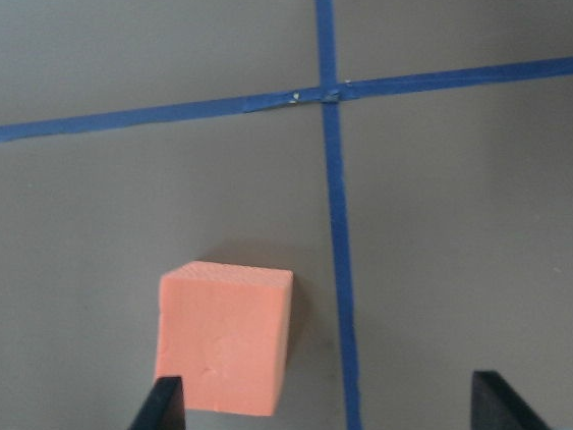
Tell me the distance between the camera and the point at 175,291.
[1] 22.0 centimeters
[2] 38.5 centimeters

[1]

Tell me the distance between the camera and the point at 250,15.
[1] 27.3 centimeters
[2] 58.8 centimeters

[1]

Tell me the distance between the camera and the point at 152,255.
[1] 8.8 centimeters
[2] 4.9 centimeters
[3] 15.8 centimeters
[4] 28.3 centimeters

[4]

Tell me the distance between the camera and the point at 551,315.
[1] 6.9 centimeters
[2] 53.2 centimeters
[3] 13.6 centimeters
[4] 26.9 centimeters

[4]

